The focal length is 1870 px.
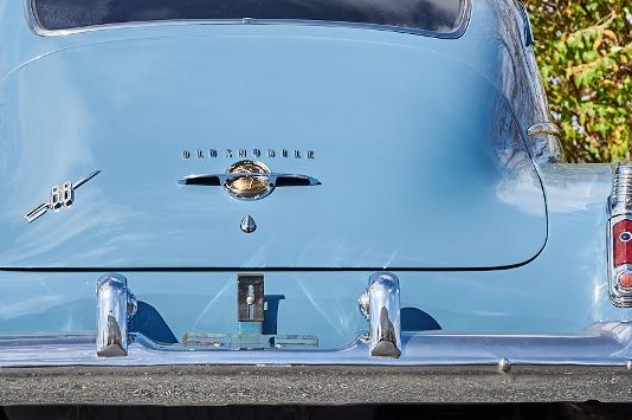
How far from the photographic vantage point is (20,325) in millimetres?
5092

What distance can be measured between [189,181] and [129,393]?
67 centimetres

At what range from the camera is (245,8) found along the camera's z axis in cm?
589

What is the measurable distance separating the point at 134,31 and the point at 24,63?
0.35 metres

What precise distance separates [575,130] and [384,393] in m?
9.13

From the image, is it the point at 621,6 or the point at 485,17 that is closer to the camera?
the point at 485,17

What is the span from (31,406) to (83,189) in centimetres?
63

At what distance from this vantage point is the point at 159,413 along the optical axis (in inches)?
210

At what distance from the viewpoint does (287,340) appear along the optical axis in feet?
16.6

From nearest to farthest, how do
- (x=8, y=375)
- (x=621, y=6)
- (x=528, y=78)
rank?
(x=8, y=375), (x=528, y=78), (x=621, y=6)

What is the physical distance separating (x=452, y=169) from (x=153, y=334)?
1006 mm

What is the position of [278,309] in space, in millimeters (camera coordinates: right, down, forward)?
(-102, 270, 5096)

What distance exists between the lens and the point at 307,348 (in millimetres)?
5016

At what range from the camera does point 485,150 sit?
5499 millimetres

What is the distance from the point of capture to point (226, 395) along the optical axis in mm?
4903

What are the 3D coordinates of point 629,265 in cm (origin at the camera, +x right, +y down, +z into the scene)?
(86, 15, 521)

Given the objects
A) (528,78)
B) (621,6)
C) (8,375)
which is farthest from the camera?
(621,6)

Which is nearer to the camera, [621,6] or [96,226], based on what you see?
[96,226]

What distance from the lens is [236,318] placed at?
508 cm

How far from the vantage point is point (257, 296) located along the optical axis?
510 centimetres

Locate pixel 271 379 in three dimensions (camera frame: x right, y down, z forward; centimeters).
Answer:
(-12, 44, 491)

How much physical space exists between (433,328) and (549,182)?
2.06 feet

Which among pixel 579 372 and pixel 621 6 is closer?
pixel 579 372
